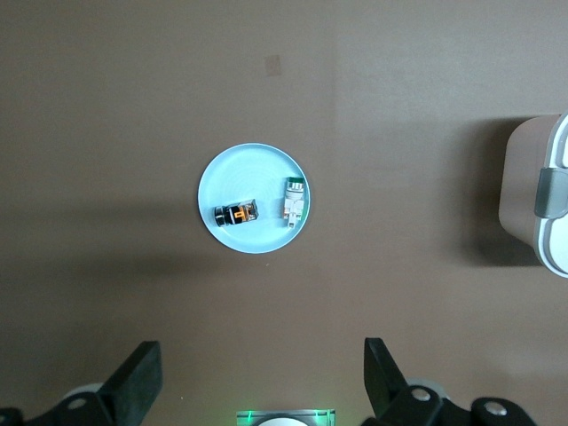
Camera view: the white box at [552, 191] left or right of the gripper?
My answer: right.
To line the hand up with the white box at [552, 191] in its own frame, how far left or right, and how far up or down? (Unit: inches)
You'd move 13 inches right and 3 inches up.
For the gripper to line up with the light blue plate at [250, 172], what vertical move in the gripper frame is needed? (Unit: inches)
4 inches up in the wrist view.
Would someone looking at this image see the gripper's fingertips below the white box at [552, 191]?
Yes.
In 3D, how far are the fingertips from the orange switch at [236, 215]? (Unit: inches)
Estimated at 16 inches.
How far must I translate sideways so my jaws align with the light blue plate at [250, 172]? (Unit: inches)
Around 2 inches left.
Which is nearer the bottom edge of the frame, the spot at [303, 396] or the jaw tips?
The spot at [303, 396] is nearer the bottom of the frame than the jaw tips.
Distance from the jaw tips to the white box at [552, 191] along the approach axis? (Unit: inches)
11 inches from the fingertips.
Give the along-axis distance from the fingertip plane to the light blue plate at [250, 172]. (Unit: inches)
Roughly 17 inches ahead of the tips.
